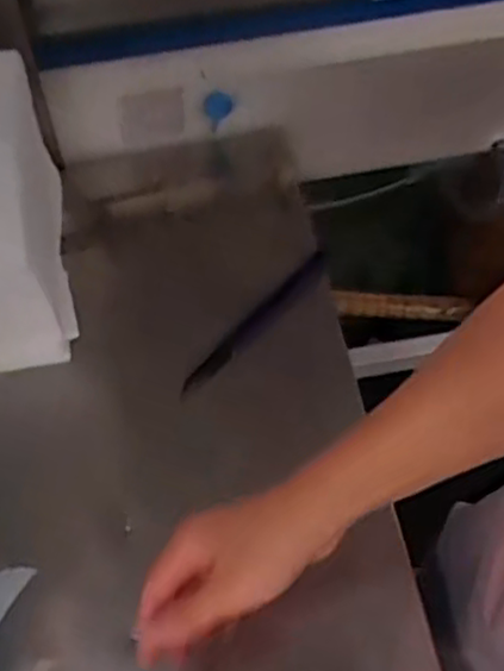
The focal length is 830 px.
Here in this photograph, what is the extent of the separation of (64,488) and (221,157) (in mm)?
306

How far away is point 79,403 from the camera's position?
26.24 inches

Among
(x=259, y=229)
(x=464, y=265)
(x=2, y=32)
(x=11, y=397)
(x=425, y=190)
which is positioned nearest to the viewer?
(x=2, y=32)

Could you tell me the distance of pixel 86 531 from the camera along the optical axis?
2.049 ft

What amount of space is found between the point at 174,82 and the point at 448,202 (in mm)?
733

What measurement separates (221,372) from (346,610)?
230 millimetres

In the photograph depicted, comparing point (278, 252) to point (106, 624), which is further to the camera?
point (278, 252)

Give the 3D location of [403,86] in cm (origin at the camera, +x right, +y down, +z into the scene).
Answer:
(13.4, -22.2, 74.3)

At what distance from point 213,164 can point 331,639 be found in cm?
41.2

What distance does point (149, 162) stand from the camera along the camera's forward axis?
2.287 feet

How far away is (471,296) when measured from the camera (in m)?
1.499

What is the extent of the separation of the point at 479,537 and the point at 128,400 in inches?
13.24

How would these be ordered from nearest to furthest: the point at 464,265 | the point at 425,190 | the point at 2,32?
the point at 2,32, the point at 425,190, the point at 464,265

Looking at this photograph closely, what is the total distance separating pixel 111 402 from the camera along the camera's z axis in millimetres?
655

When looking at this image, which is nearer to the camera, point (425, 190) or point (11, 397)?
point (11, 397)

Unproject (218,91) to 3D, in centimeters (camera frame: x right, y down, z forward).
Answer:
(-2.8, -20.2, 68.3)

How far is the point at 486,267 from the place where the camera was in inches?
55.79

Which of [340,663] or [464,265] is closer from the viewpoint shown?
[340,663]

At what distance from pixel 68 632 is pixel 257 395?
0.217m

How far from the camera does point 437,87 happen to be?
2.488ft

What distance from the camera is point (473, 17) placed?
0.713 meters

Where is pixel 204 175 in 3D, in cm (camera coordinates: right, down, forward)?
(-4.1, -13.8, 71.3)

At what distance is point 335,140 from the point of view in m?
0.764
